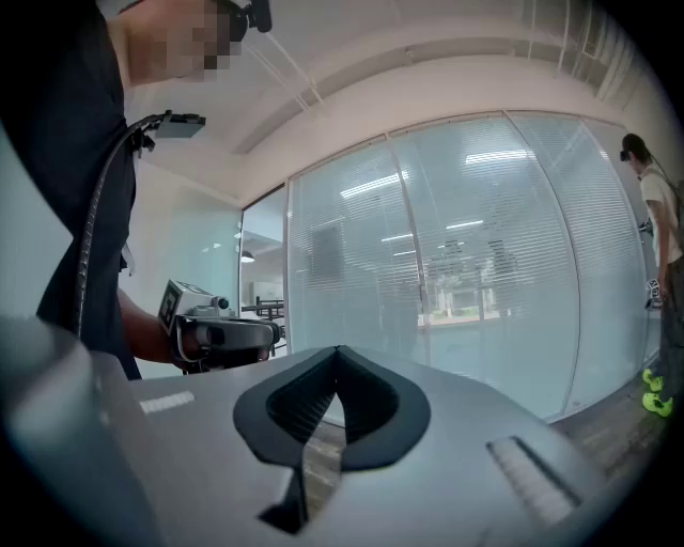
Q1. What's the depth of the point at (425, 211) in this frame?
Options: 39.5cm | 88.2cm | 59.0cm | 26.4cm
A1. 88.2cm

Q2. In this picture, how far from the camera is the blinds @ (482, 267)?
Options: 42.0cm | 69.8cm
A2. 69.8cm

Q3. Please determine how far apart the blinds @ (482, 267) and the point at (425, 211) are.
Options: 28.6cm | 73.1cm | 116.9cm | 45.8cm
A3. 45.8cm

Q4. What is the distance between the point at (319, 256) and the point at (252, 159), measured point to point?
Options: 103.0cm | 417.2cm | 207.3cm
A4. 207.3cm

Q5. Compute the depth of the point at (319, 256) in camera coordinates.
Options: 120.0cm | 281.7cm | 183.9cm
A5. 120.0cm

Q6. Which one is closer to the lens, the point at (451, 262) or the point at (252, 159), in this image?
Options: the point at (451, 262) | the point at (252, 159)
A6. the point at (451, 262)

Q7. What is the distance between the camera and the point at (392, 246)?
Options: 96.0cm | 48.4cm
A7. 96.0cm

